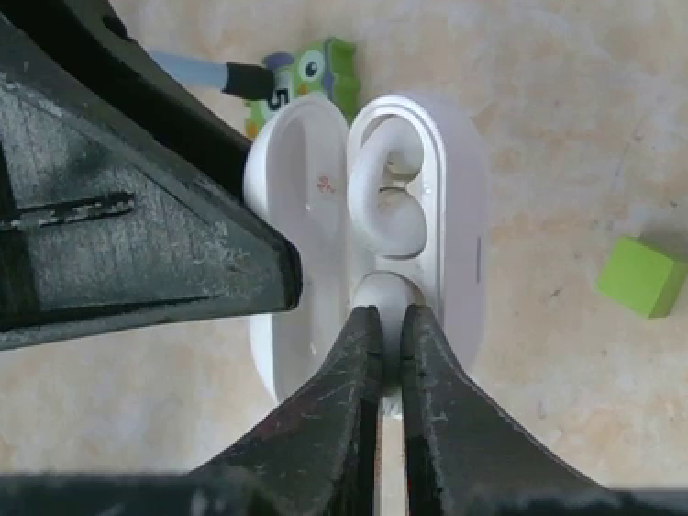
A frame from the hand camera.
> How far is the surface at (285, 134) from the surface at (66, 362), in m? Number only.
0.473
> The surface at (367, 430) — depth, in m? Number only.
0.089
> Now find how far the surface at (307, 366) is from the surface at (279, 131). Give it in m. Number only.
0.047
> What's the camera depth reading for the surface at (228, 296), in m? Number only.
0.150
> Estimate the true distance between the surface at (228, 296) and the surface at (404, 8). Give it in m. Number only.
0.298
